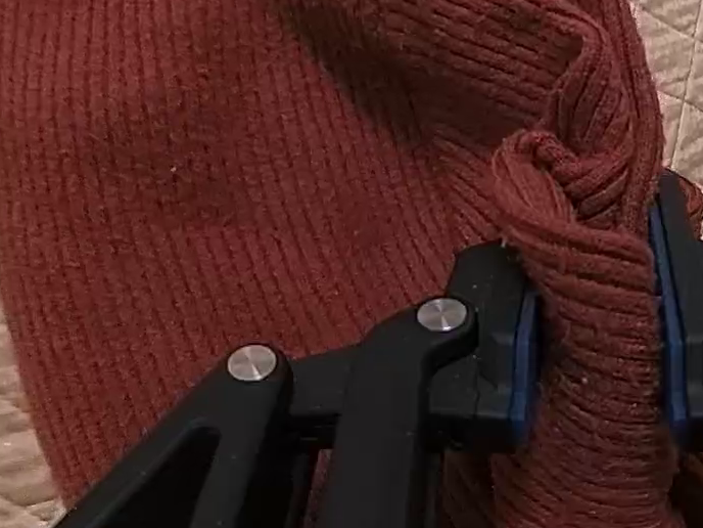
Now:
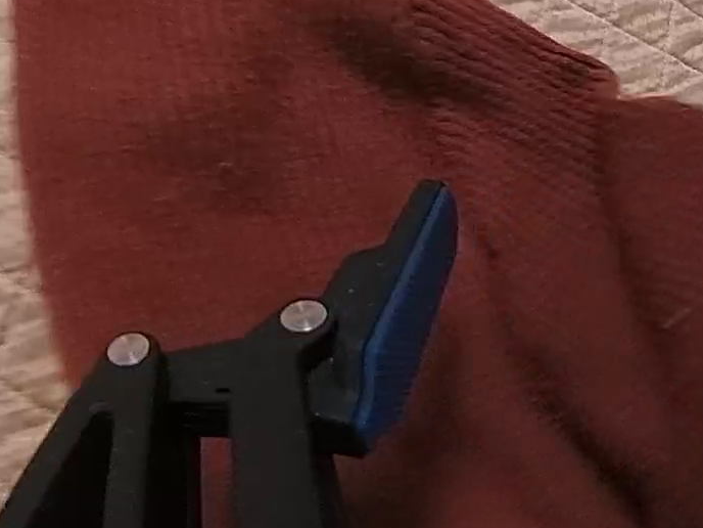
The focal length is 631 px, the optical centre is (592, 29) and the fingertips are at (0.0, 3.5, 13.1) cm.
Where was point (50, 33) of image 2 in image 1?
[7, 25]
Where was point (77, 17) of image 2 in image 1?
[35, 8]
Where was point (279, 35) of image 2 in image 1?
[244, 23]
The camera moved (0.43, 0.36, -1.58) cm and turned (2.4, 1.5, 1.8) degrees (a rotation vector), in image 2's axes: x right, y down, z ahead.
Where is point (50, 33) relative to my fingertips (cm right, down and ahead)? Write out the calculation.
Same point in image 1: (7, 25)
Lens distortion: too large to triangulate
Estimated depth ≈ 11.1 cm
Right of the camera ≈ -13.2 cm
Down from the camera ≈ 0.1 cm
From the fingertips = (right, down, depth) - fingertips = (-13.2, 0.1, 11.1) - (0.0, 3.5, 13.1) = (-13.2, -3.4, -2.0) cm
If I closed now, would that point be between the fingertips? no
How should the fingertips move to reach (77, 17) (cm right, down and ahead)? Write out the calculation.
Same point in image 1: (35, 8)
Lens distortion: too large to triangulate
Estimated depth ≈ 11.7 cm
Right of the camera ≈ -12.7 cm
Down from the camera ≈ -0.3 cm
From the fingertips = (right, down, depth) - fingertips = (-12.7, -0.3, 11.7) - (0.0, 3.5, 13.1) = (-12.7, -3.8, -1.4) cm
If I closed now, would that point be between the fingertips? no
